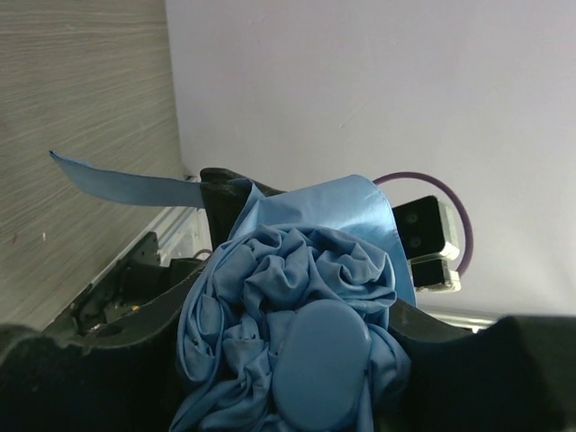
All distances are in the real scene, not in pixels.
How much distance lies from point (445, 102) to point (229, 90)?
39.0 cm

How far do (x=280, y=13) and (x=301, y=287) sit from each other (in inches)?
23.89

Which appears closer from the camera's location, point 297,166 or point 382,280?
point 382,280

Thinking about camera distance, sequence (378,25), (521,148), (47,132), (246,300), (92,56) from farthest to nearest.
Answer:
(521,148) → (378,25) → (92,56) → (47,132) → (246,300)

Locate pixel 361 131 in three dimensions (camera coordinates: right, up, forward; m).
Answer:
(0.136, 0.161, 0.661)

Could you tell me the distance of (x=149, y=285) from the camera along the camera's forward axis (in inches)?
19.59

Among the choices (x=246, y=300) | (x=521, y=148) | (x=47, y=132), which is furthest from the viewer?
(x=521, y=148)

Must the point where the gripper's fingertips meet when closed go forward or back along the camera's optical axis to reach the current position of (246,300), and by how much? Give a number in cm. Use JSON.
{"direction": "back", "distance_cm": 5.6}

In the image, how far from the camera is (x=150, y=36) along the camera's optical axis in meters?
0.534

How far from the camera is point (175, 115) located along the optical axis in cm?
64.8

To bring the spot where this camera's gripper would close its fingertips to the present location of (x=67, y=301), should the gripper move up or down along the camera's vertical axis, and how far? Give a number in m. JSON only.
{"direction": "down", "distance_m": 0.079}

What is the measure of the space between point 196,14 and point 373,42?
303 millimetres

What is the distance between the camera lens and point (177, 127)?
0.661 m

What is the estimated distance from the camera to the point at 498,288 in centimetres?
78.1

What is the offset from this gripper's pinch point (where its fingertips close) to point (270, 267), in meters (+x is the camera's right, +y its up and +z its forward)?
(-0.002, 0.005, -0.052)

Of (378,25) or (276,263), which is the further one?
(378,25)

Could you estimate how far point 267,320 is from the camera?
82 mm

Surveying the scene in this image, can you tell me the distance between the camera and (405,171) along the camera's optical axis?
68.6cm

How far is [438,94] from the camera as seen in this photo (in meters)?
0.611

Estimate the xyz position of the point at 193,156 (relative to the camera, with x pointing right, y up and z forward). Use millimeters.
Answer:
(-194, 125, 715)

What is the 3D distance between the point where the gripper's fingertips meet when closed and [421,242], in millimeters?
133

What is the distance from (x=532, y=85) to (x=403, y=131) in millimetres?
215

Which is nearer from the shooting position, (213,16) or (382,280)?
(382,280)

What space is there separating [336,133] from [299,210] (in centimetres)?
54.7

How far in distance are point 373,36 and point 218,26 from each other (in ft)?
0.868

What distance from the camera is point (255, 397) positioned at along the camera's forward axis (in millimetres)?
62

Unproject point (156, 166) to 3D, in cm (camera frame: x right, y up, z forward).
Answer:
(-22.3, 8.7, 59.3)
